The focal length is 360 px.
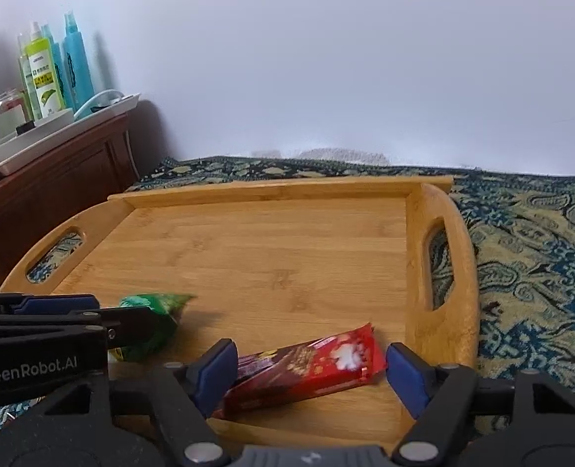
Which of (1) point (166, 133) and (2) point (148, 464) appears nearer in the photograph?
(2) point (148, 464)

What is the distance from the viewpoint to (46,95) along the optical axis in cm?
50.4

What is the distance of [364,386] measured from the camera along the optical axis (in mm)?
159

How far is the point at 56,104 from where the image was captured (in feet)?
1.714

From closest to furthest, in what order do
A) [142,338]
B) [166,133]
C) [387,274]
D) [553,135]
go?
[142,338], [387,274], [553,135], [166,133]

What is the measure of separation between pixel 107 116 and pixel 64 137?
0.093 meters

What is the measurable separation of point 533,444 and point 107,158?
0.599 m

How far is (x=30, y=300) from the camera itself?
0.508ft

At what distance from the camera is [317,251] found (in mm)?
265

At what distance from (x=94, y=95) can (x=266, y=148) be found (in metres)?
0.345

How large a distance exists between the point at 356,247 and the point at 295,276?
0.166 feet

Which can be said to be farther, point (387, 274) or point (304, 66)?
point (304, 66)

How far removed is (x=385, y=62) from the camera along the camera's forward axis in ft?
1.430

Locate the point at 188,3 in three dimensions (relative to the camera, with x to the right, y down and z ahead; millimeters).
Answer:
(-159, -359, 480)

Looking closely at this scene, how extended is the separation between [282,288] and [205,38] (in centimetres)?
44.9

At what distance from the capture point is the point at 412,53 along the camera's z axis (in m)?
0.415

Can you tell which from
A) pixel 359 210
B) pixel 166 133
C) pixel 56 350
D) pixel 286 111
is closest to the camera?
pixel 56 350

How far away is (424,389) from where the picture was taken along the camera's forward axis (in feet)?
0.294

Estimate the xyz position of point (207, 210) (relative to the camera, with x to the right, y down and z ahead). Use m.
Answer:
(-0.078, -0.023, 0.354)

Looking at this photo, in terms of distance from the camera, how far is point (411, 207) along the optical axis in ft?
0.945

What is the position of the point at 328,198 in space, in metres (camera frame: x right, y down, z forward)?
(0.036, -0.031, 0.332)

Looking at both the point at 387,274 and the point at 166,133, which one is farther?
the point at 166,133
